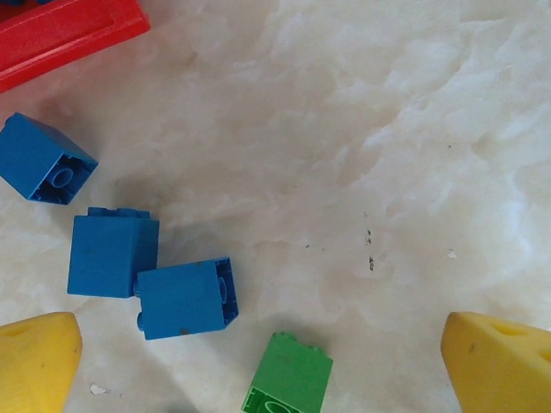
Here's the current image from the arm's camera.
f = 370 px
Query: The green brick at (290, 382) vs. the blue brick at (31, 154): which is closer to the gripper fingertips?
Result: The green brick
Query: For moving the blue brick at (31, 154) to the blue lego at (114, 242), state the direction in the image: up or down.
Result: Down
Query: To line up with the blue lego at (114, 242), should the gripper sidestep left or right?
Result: Left
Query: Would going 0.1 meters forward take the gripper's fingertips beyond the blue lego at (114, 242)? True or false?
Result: True
